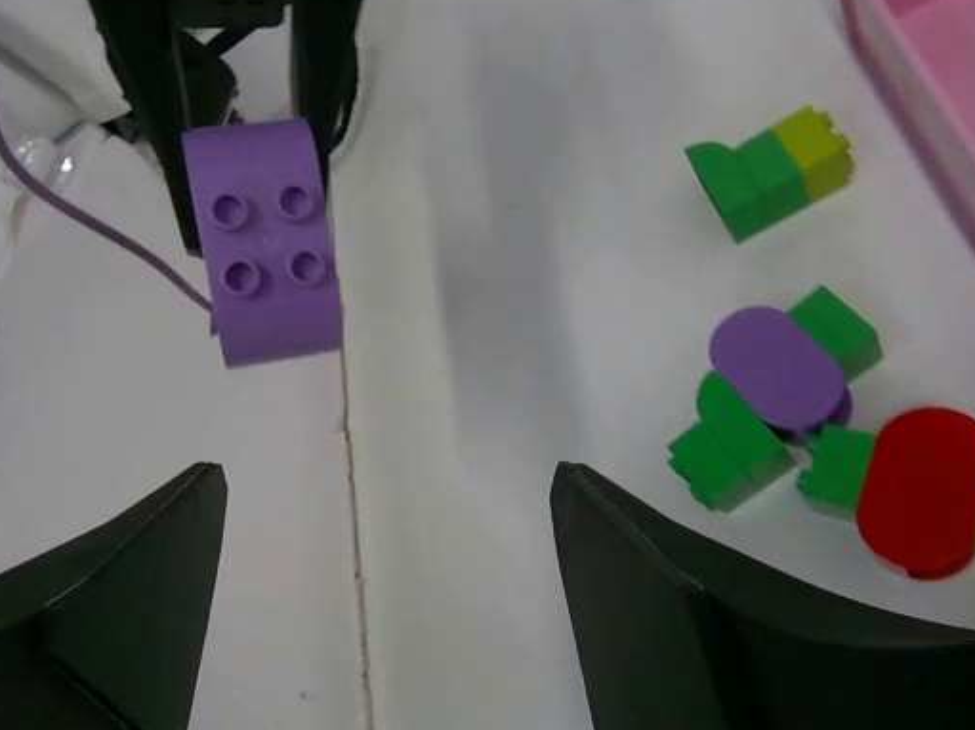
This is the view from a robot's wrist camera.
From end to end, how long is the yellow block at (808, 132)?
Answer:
4.1 cm.
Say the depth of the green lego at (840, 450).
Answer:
29.8 cm.
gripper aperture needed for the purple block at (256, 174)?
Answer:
3.1 cm.
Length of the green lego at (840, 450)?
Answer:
3.4 cm.
